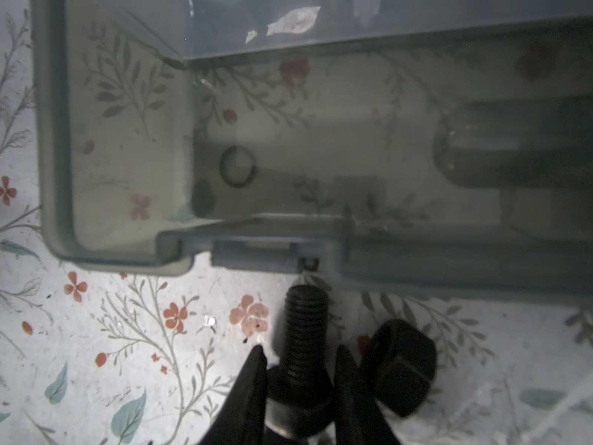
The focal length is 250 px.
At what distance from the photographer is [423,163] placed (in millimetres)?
84

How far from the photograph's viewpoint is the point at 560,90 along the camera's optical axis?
7.3 centimetres

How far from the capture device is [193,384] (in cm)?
11.5

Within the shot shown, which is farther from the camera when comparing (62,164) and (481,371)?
(481,371)

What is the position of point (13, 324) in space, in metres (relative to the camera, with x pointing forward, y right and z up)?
(0.140, -0.155, -0.052)

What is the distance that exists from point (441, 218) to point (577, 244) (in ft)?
0.128

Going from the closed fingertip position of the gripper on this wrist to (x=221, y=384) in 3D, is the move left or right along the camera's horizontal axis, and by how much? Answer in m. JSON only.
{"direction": "left", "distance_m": 0.034}

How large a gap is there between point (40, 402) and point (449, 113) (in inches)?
9.23

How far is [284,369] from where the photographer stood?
0.085 meters

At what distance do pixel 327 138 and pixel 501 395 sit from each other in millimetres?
104

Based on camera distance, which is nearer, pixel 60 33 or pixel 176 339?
pixel 60 33

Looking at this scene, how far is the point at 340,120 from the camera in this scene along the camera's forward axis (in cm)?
9.0

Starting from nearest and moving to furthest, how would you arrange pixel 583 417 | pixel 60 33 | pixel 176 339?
pixel 60 33 → pixel 583 417 → pixel 176 339

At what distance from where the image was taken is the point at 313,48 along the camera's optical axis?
8.9 cm

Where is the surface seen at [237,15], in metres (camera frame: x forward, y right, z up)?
(0.095, -0.023, 0.075)

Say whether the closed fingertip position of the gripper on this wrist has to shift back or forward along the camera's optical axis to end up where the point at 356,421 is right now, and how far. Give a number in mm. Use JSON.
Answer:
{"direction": "back", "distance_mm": 31}

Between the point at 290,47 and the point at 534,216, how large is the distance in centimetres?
9.9

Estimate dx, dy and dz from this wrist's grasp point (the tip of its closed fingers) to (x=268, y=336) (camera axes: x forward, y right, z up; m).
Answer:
(0.009, -0.012, 0.004)

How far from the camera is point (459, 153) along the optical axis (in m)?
0.081

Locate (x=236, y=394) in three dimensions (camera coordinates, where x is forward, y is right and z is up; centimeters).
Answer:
(6.8, -1.6, -4.3)

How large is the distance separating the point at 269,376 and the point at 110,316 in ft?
0.307

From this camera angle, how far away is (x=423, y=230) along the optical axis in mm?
86

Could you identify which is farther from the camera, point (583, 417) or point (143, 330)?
point (143, 330)

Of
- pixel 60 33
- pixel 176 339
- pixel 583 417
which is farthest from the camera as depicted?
pixel 176 339

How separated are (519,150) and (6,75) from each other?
9.02 inches

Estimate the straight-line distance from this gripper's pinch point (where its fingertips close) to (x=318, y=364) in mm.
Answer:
13

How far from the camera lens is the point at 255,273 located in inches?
4.08
